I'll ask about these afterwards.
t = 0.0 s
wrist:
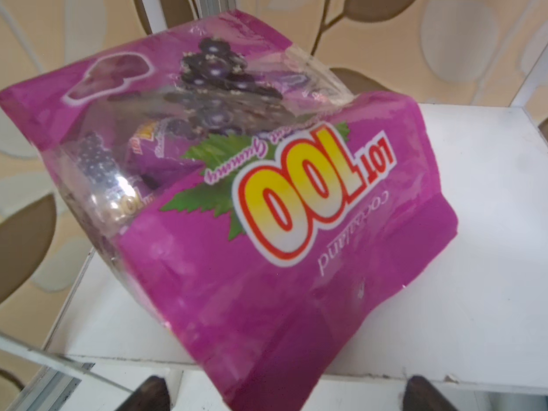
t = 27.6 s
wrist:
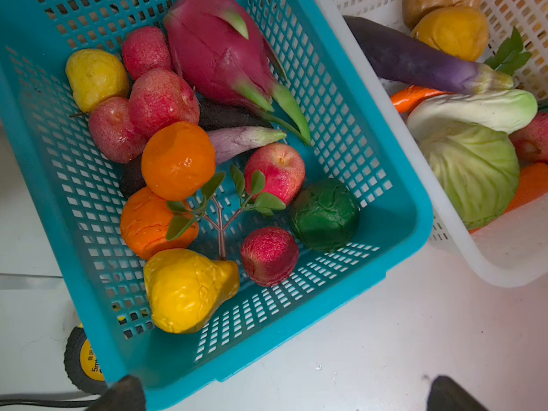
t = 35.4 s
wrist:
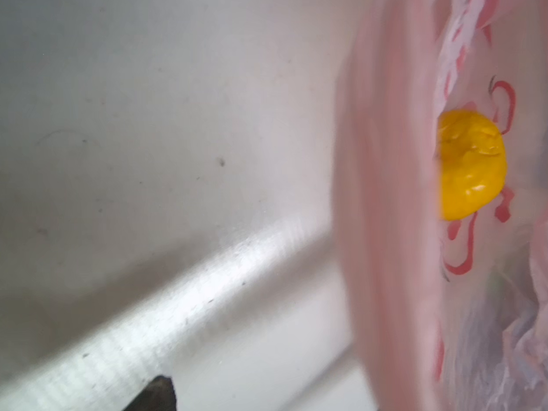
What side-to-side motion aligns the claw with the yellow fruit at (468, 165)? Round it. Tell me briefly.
11 centimetres to the right or so.
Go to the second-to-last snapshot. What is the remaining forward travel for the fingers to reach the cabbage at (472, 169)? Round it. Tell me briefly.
Roughly 19 centimetres.
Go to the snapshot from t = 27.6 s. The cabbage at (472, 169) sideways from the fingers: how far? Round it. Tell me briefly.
Something like 17 centimetres to the right.
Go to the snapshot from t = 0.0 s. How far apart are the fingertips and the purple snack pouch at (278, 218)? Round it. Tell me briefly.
Something like 5 centimetres.
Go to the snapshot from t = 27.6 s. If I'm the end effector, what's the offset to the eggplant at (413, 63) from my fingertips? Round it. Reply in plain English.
14 centimetres to the right, 9 centimetres up and 29 centimetres forward in the gripper frame.
